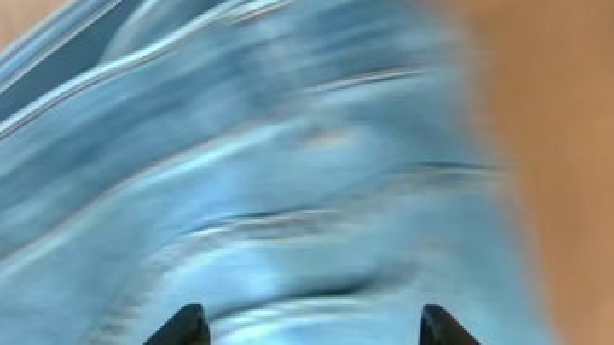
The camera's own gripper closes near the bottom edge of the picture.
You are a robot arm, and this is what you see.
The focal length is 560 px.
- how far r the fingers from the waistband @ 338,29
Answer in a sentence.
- The waistband @ 338,29 is located 16.1 cm from the end effector's fingertips.
